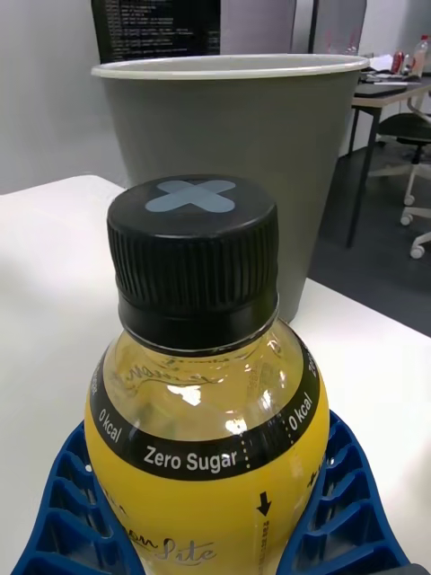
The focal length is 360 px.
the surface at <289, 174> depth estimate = 0.24 m
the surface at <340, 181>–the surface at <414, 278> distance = 1.36 m
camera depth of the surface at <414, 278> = 1.68 m
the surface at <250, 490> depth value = 0.08 m
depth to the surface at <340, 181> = 2.78 m
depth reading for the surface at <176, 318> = 0.07 m
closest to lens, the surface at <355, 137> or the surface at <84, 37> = the surface at <84, 37>
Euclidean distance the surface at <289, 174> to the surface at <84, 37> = 1.58 m
